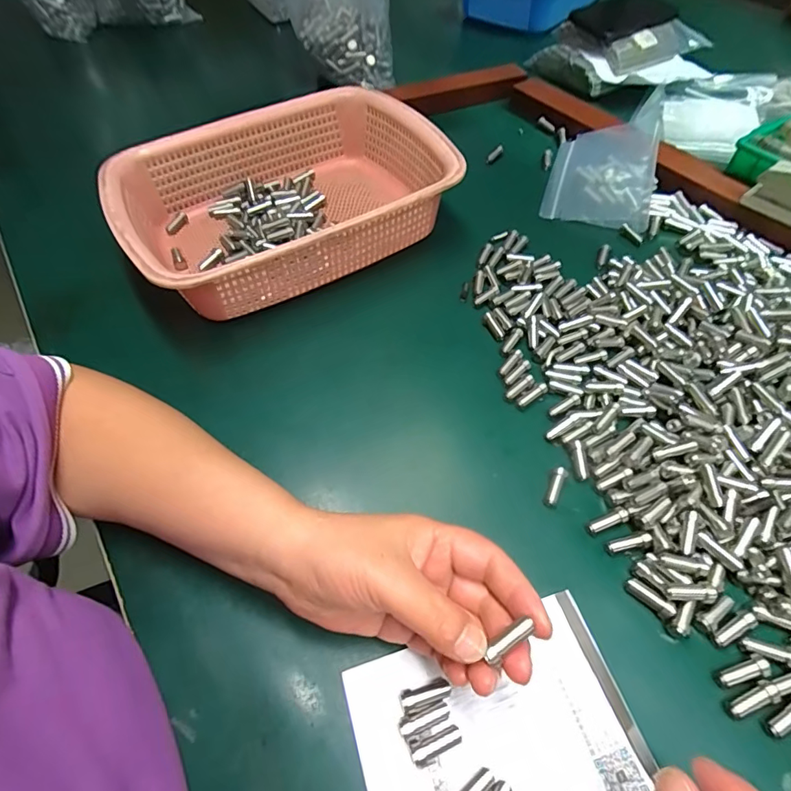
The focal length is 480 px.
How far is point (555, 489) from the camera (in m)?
0.32
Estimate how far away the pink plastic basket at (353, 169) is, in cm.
47.1
